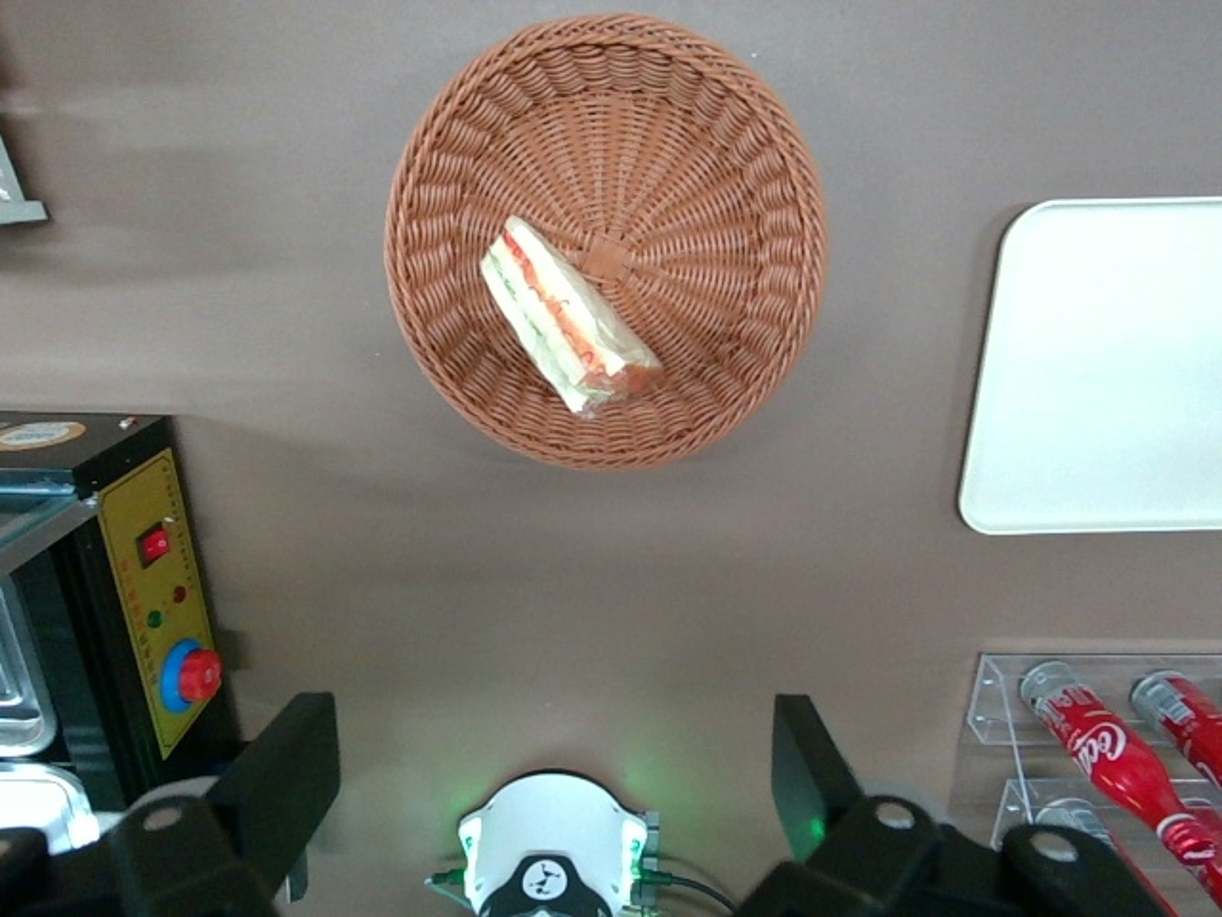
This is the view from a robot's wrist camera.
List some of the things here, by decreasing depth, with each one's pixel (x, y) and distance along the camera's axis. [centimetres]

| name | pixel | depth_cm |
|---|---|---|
| white rectangular tray | [1098, 398] | 58.5 |
| red soda bottle | [1114, 759] | 57.6 |
| black yellow toy oven | [111, 690] | 53.7 |
| round wicker basket | [665, 169] | 50.7 |
| wrapped sandwich | [568, 329] | 46.4 |

